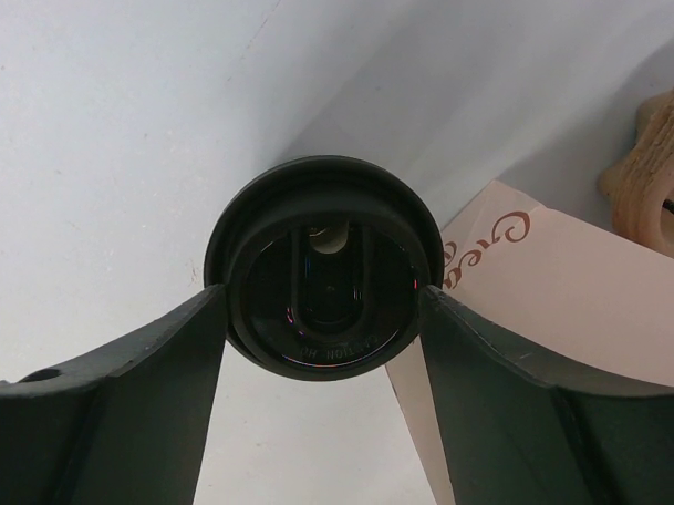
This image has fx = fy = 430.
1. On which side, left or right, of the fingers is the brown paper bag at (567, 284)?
Going by the photo, right.
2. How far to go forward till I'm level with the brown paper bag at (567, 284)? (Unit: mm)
Estimated 10mm.
